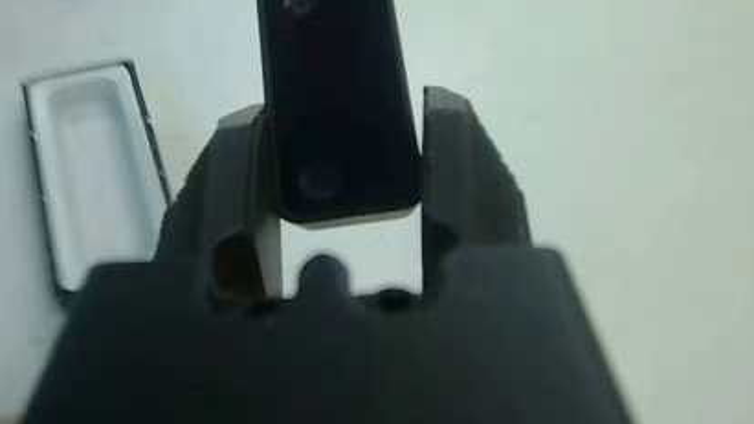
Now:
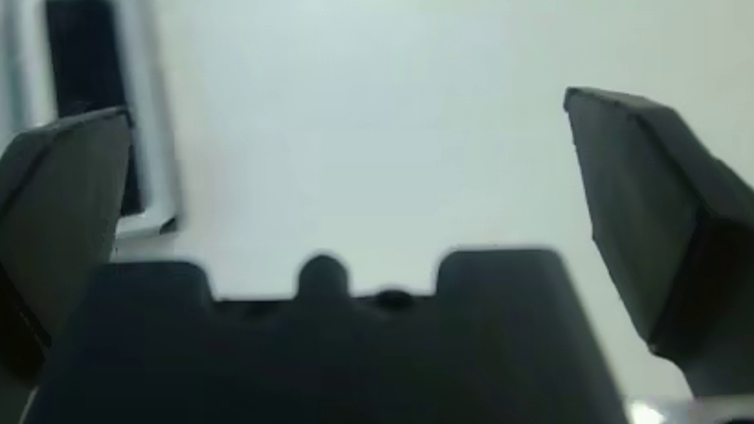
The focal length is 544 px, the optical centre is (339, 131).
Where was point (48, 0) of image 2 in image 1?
[56, 94]
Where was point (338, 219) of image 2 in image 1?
[346, 250]
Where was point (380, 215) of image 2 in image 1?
[390, 242]
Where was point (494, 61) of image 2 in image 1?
[478, 86]
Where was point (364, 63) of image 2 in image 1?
hidden
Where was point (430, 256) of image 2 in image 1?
hidden
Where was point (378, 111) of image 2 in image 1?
hidden
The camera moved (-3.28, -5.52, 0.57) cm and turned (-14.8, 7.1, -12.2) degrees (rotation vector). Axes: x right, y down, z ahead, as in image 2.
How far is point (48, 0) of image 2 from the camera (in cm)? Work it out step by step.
Match in image 1: (56, 94)
Lens distortion: small
Without the rotation = (56, 94) rotated by (14.8, -7.1, 12.2) degrees = (-28, -139)
Disparity in y = -139 − 0 = -139 px
Pixels from centre = -139 − 131 = -270 px
Depth = (focal length × move down − pixels from centre × move ahead) ÷ disparity = (544 × (-5.52) − (-270) × 0.57) ÷ (-139) = (-3002.88 − (-153.9)) ÷ (-139) = -2848.98 ÷ (-139) = 20.5 cm
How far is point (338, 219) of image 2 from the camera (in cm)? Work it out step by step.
Match in image 1: (346, 250)
Lens distortion: small
Without the rotation = (346, 250) rotated by (14.8, -7.1, 12.2) degrees = (269, 101)
Disparity in y = 101 − 219 = -118 px
Pixels from centre = 101 − 131 = -30 px
Depth = (focal length × move down − pixels from centre × move ahead) ÷ disparity = (544 × (-5.52) − (-30) × 0.57) ÷ (-118) = (-3002.88 − (-17.1)) ÷ (-118) = -2985.78 ÷ (-118) = 25.3 cm
